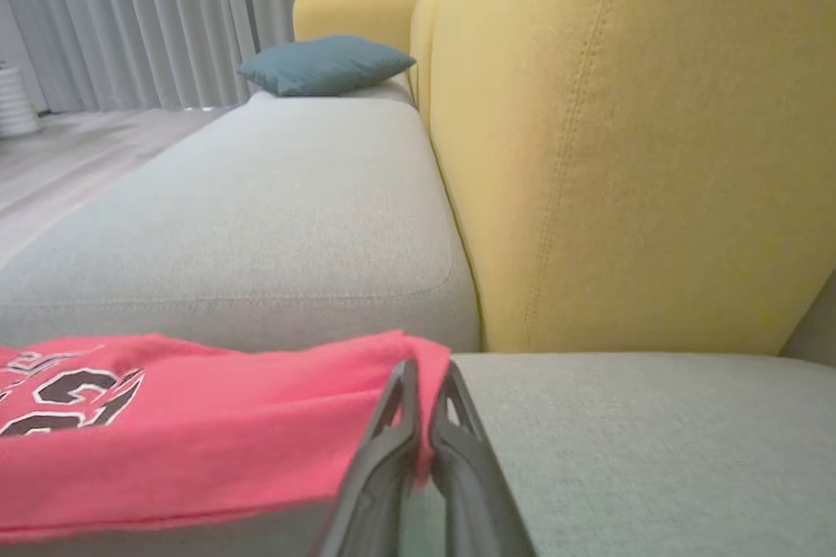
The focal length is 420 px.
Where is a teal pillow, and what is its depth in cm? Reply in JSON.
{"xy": [330, 66], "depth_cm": 129.1}
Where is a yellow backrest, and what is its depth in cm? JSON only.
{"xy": [672, 134], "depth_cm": 28.6}
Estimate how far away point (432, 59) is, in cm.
116.8
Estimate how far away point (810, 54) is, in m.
0.256
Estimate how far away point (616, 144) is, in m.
0.294
